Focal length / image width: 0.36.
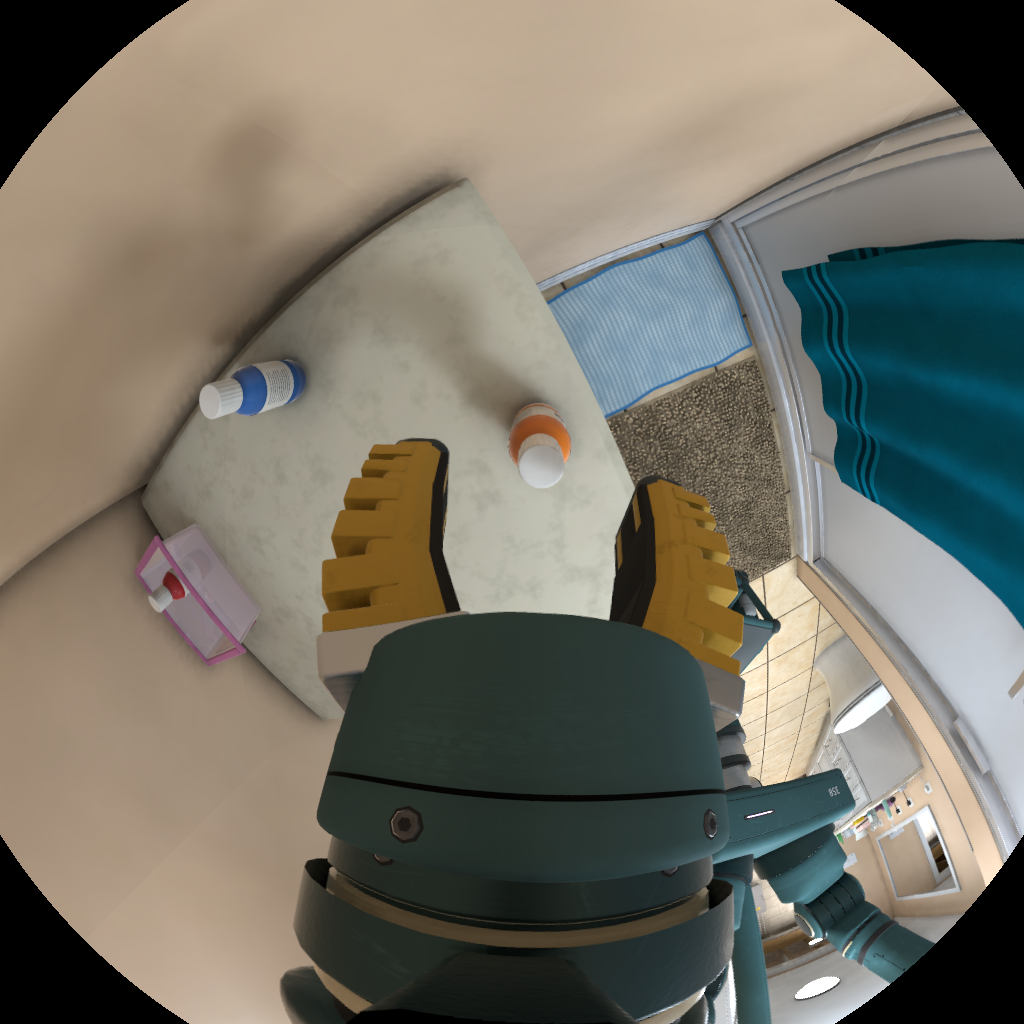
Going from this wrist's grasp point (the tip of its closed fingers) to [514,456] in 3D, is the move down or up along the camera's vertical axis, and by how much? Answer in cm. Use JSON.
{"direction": "up", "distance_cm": 2.8}

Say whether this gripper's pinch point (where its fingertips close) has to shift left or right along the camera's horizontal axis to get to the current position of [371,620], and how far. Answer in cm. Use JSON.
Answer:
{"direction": "left", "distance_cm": 3.3}

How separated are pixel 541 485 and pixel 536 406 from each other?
6.9cm

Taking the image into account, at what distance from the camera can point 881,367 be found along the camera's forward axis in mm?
348

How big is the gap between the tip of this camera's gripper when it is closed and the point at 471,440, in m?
0.13

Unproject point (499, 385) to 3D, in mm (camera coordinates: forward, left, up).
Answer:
(220, 8, 80)

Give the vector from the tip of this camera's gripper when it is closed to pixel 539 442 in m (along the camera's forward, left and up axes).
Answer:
(0.034, -0.003, 0.029)

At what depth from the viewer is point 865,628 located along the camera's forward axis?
696 mm

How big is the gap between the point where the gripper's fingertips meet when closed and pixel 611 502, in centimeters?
14.6

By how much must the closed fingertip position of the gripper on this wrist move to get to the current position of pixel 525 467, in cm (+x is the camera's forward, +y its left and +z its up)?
(3.7, 0.3, 1.9)

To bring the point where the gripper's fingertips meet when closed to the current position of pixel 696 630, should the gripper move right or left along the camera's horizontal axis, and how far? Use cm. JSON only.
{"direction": "right", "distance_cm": 3.0}

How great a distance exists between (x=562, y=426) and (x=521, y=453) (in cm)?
3.8

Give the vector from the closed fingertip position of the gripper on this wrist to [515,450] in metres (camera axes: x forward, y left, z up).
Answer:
(0.060, 0.007, 0.030)

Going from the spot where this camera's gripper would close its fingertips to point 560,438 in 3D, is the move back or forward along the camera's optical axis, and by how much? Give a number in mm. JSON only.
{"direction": "forward", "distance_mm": 55}

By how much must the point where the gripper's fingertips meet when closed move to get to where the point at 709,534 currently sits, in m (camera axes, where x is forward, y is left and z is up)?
(-0.026, -0.047, -0.006)

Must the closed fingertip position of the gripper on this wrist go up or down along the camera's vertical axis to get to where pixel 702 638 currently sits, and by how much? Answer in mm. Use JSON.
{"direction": "down", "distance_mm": 27}

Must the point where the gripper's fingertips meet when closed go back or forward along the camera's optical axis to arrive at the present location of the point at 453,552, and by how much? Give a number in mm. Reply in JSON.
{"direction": "forward", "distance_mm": 156}

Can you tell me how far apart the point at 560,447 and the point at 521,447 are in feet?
0.06

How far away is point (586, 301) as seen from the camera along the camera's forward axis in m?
0.82

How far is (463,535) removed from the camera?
0.27 m
